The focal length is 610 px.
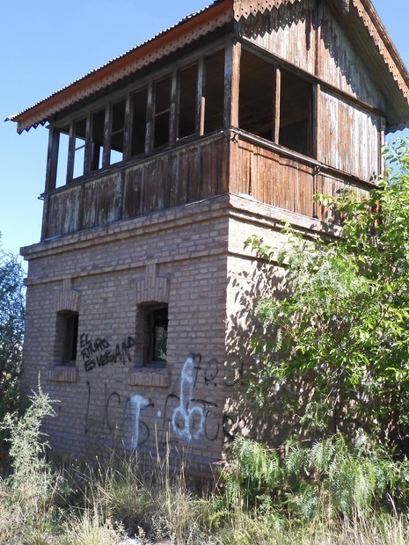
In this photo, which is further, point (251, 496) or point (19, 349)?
point (19, 349)

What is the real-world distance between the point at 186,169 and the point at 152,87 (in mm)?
1968

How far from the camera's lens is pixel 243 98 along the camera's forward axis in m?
11.4

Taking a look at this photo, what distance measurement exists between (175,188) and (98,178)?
2.12 metres

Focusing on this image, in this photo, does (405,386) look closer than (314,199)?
Yes

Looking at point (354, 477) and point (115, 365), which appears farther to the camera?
point (115, 365)

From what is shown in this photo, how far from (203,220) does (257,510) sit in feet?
12.1

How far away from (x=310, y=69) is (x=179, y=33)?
8.16 ft

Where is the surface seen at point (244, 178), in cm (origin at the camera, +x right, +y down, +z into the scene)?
(55, -129, 829)

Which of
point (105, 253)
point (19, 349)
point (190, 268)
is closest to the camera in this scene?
point (190, 268)

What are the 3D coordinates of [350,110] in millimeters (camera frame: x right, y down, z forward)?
(2569, -2858, 10736)

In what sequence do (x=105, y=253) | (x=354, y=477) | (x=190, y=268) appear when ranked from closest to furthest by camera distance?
(x=354, y=477), (x=190, y=268), (x=105, y=253)

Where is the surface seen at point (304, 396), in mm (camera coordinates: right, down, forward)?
(1383, 1706, 8444)

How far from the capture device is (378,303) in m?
6.91

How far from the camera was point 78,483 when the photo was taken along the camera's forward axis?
8.61 meters

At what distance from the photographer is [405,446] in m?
8.33

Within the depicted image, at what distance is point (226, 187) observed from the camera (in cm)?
808

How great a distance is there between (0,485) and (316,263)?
5.32 meters

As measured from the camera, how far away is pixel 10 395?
1130 centimetres

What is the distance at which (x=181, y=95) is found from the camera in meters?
11.2

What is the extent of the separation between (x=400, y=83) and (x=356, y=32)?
4.17 ft

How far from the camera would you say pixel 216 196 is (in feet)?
26.4

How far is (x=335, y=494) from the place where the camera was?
607 centimetres
